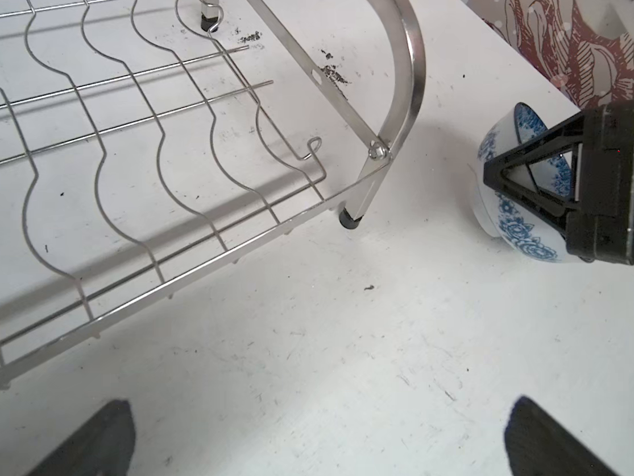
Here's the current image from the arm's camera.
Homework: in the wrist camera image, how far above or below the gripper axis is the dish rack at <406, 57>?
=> Up by 59mm
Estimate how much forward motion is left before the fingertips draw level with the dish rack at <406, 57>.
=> About 139mm
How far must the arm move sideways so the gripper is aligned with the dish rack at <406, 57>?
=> Right by 47mm
